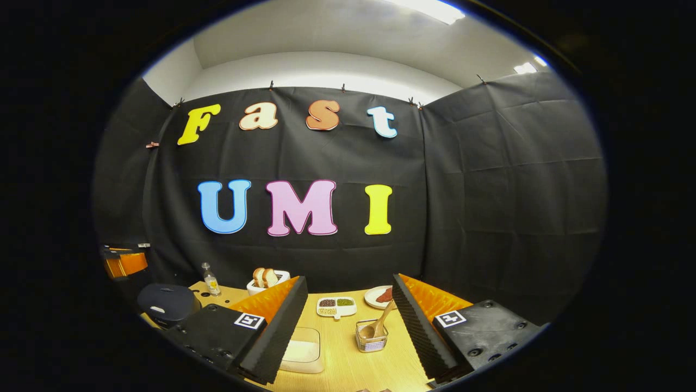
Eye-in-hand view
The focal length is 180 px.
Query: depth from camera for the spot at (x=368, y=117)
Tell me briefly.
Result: The spot at (x=368, y=117) appears at a camera distance of 43.7 in.
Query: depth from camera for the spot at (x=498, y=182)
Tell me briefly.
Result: The spot at (x=498, y=182) appears at a camera distance of 27.4 in.
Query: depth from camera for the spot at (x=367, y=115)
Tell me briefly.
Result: The spot at (x=367, y=115) appears at a camera distance of 43.7 in.
